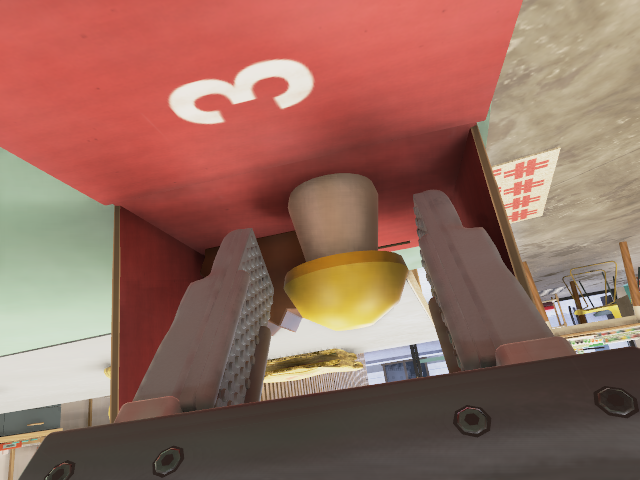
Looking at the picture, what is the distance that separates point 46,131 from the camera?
0.346 ft

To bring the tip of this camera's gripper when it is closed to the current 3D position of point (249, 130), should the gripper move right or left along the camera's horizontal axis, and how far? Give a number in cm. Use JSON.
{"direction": "left", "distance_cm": 2.6}

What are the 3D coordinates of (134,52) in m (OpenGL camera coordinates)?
(-0.037, 0.038, -0.086)

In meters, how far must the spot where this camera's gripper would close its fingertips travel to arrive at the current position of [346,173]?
0.025

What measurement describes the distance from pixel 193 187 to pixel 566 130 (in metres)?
2.032

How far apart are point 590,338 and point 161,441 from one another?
19.062ft

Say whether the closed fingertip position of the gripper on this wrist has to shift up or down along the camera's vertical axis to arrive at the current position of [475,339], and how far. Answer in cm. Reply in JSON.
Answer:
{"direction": "down", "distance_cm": 1.7}

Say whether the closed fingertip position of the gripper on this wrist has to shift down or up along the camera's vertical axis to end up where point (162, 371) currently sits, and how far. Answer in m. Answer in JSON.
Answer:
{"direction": "down", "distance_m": 0.027}

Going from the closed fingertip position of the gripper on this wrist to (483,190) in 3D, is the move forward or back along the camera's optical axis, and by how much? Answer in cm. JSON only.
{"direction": "back", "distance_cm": 2.3}

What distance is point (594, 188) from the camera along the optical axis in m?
2.514

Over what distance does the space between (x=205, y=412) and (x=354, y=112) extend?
0.270 ft

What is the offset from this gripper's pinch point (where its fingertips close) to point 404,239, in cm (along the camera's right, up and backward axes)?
(3.8, 0.2, -7.6)

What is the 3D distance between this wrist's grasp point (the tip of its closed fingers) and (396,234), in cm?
7.4

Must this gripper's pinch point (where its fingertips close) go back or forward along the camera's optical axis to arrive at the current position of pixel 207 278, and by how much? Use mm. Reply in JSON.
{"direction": "back", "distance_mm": 29}

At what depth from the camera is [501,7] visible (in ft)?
0.292

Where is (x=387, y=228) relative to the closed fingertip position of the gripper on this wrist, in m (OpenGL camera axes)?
(0.026, 0.007, -0.055)

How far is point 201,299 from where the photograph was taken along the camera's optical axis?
116 millimetres

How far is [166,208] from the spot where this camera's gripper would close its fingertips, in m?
0.063

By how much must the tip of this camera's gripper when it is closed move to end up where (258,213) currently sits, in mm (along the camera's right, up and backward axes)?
(-31, 12, -17)

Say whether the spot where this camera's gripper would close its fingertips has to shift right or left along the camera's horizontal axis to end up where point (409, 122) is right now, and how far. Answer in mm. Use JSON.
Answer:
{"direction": "right", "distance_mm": 19}
